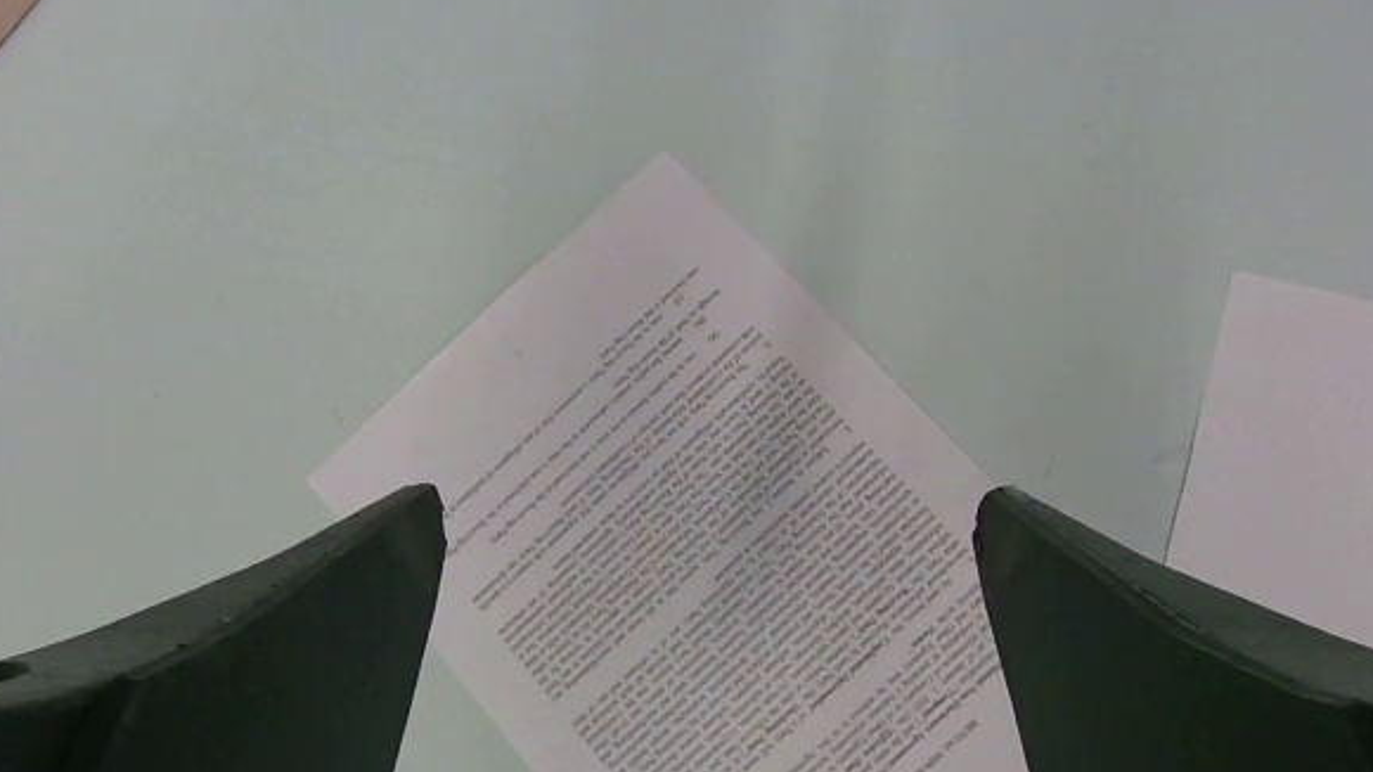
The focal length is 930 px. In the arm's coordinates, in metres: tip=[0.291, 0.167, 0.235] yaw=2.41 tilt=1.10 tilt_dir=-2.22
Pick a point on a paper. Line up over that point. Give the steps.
Paper: at (711, 609)
Going straight down, the gripper lands at: (803, 550)
Error right in the image ≈ -0.037 m
Error up in the image ≈ -0.022 m
Image right, in the arm's axes = (cos(yaw), sin(yaw)) = (cos(2.41), sin(2.41)) = (-0.744, 0.668)
Image up, in the arm's axes = (-sin(yaw), cos(yaw)) = (-0.668, -0.744)
Move = error right · image right + error up · image up = -0.037 · (-0.744, 0.668) + (-0.022) · (-0.668, -0.744) = (0.042, -0.008) m
Goal = tip + move = (0.291, 0.167) + (0.042, -0.008) = (0.333, 0.159) m
Distance to move = √(0.042² + (-0.008)²) = 0.043 m
Already lined up (within 0.02 m)? 0.043 ≥ 0.02, so no
